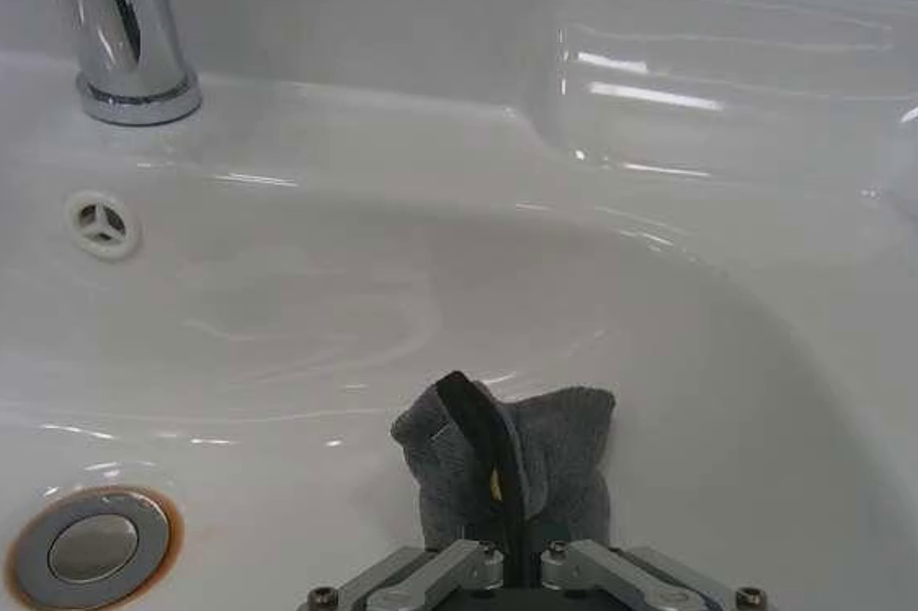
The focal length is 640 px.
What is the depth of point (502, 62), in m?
0.313
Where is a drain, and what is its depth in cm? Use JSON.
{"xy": [100, 541], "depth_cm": 27.4}
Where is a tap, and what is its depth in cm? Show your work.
Location: (136, 80)
Opposite edges: (79, 63), (178, 43)
Size in the image = √((178 - 79)² + (63 - 43)²) = 101 px
Physical size ≈ 4.2 cm
Distance = focal length × physical size / size in the image = 640 × 4.2 / 101 = 26.6 cm
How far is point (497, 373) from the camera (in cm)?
29.4
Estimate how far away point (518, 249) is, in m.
0.271
